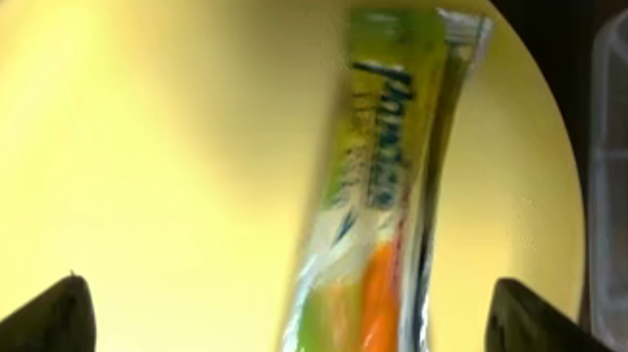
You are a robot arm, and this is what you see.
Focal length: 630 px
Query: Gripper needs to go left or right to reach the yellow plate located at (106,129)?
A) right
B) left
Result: B
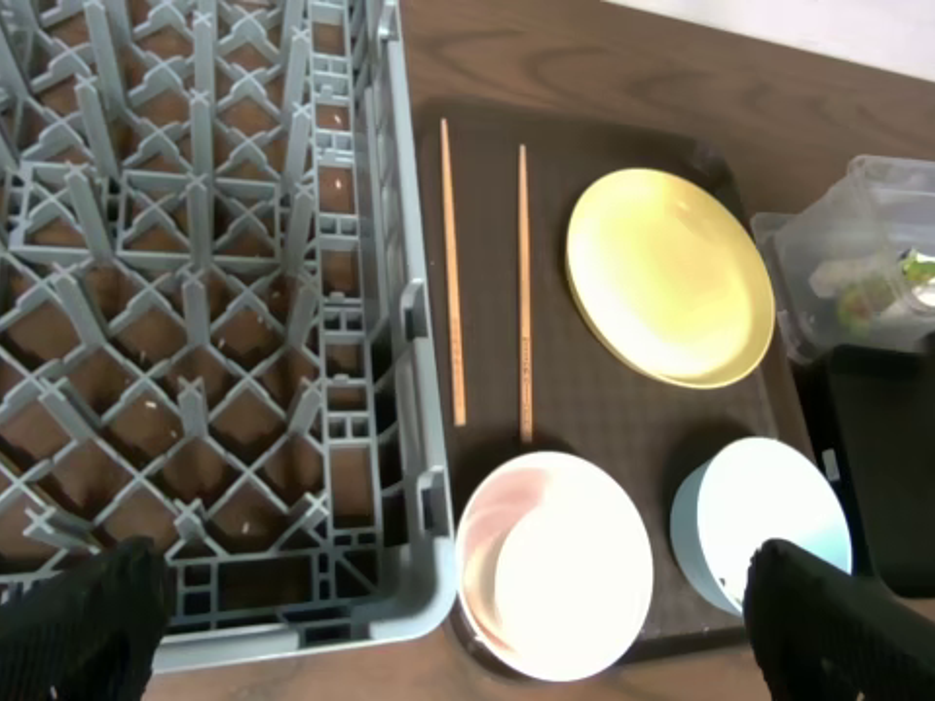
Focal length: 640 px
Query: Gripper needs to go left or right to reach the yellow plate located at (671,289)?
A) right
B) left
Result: A
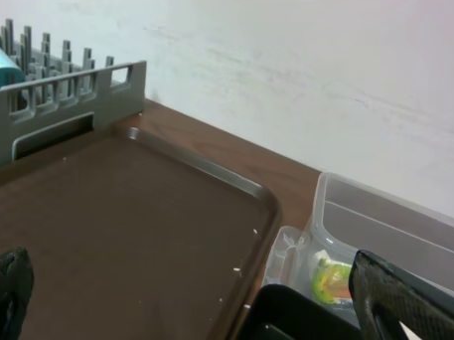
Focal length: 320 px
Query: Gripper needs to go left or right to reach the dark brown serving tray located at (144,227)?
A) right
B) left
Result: B
